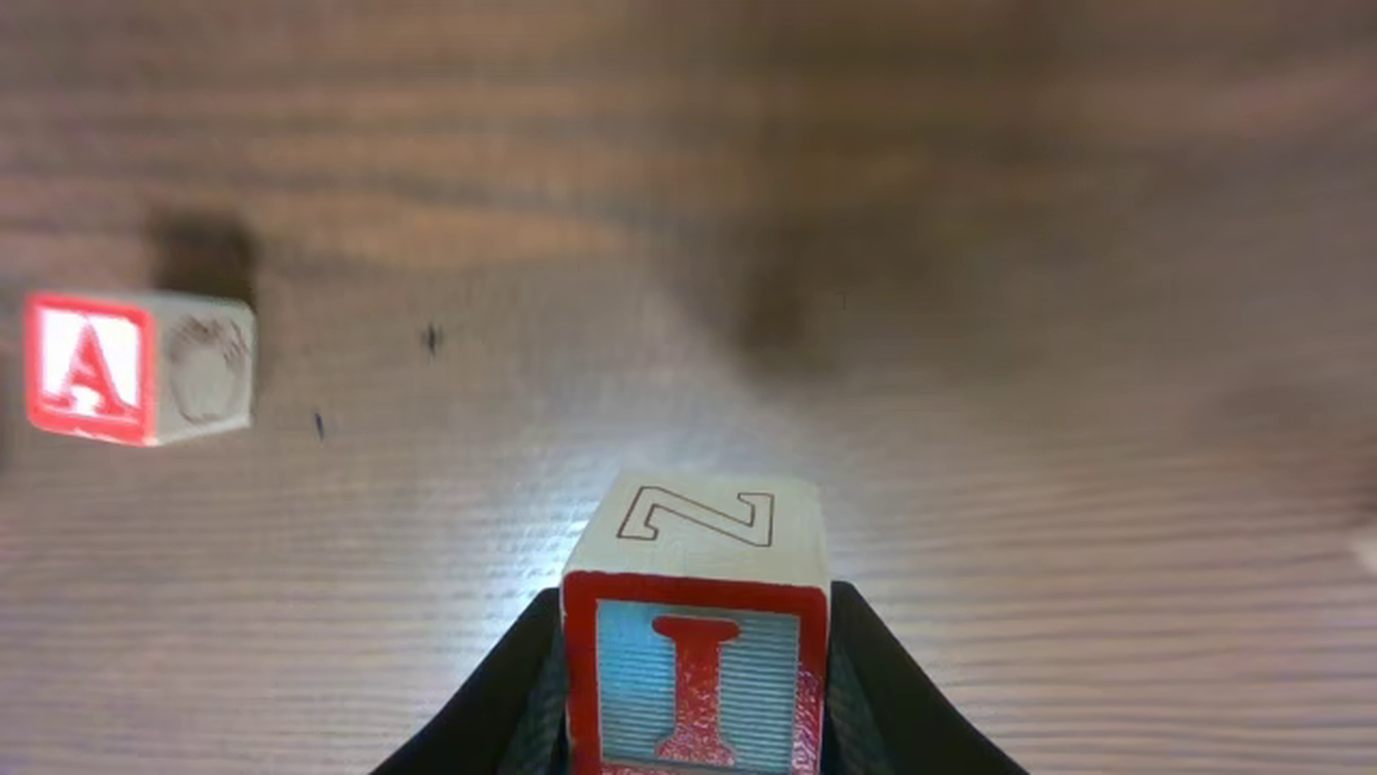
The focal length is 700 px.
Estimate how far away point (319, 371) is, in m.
0.17
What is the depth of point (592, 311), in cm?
16.3
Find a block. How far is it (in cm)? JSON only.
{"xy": [696, 588], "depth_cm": 7.6}
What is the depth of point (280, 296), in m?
0.17
